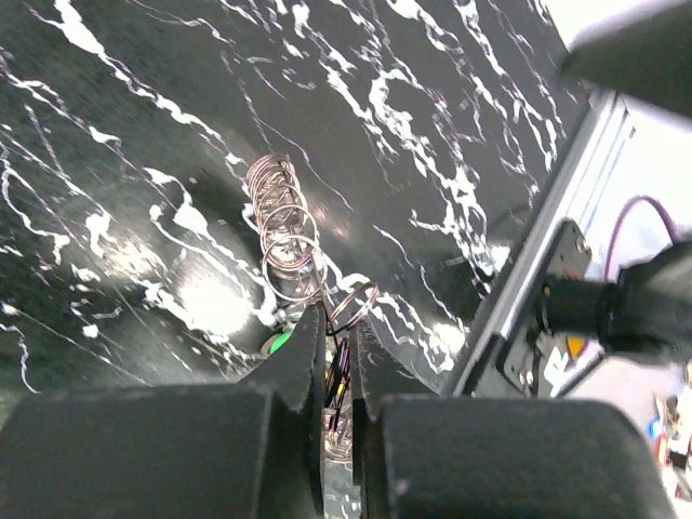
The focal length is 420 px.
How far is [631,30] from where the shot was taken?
0.416 feet

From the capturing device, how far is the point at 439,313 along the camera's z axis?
370mm

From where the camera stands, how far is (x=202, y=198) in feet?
0.824

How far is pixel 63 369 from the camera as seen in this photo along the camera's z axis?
21.4cm

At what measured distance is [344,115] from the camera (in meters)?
0.306

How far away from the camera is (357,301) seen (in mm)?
317

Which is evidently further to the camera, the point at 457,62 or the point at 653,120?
the point at 653,120

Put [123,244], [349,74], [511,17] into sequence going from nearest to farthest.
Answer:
1. [123,244]
2. [349,74]
3. [511,17]

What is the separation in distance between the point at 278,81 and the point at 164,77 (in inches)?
2.81

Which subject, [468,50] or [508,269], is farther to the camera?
[508,269]

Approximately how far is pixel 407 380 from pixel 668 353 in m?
0.358

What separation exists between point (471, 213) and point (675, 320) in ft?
0.593

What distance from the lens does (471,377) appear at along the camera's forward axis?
1.324ft

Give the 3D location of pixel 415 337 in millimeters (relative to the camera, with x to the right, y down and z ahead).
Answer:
(57, 63, 355)

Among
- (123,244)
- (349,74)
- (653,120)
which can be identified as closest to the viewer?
(123,244)

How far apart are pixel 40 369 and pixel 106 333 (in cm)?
3.3

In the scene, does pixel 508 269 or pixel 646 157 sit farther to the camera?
pixel 646 157

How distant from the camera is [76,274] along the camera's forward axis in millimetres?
216

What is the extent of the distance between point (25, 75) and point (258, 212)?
13.2 cm

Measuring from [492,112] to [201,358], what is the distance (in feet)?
1.112

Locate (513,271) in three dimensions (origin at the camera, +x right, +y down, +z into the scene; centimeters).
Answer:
(16.9, 0.9, 43.0)

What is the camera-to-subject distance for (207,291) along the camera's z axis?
25.4 cm

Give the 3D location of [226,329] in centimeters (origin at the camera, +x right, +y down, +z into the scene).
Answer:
(-7.5, 4.1, 26.2)
